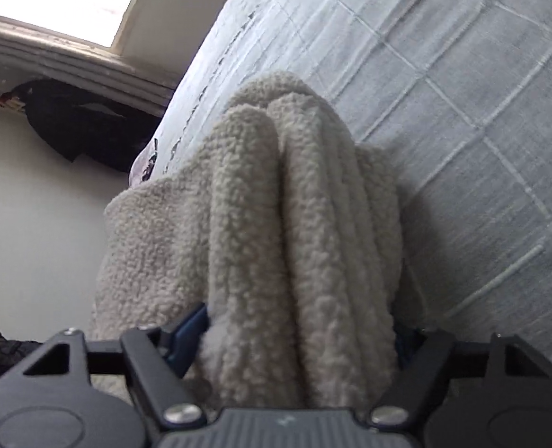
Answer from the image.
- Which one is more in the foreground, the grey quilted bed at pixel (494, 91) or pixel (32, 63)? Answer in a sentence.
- That would be the grey quilted bed at pixel (494, 91).
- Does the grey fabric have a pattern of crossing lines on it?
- Yes, it does.
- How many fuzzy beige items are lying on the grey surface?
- There is one fuzzy beige item.
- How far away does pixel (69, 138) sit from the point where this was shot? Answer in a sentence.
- I'd estimate 82.3 inches.
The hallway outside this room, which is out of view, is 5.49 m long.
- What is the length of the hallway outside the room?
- 5.49 m
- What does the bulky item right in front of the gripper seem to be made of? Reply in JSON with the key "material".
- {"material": "fleece"}
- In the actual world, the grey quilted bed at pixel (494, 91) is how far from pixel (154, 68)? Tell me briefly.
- About 99.5 inches, straight-line.
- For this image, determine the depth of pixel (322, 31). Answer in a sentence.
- The depth is 13.4 inches.
